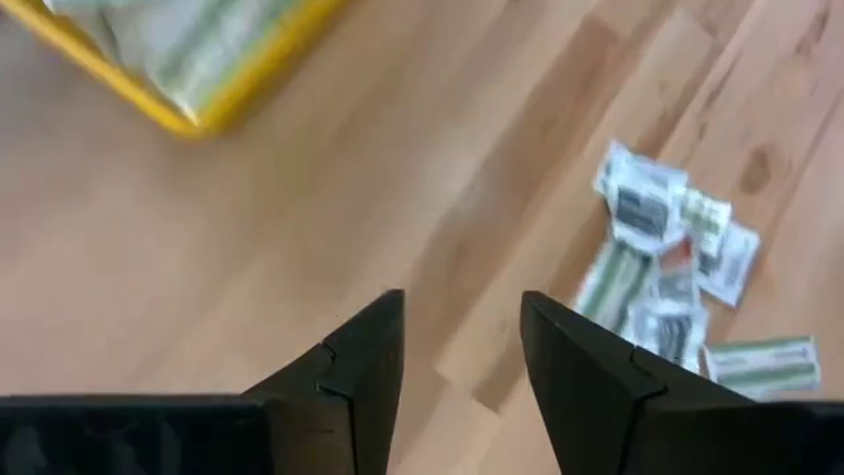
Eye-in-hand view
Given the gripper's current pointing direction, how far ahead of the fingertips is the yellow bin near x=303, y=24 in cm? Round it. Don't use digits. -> ten centimetres
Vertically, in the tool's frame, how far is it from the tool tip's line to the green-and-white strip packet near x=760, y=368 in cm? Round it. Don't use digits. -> down: eleven centimetres
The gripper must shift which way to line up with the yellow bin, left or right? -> left
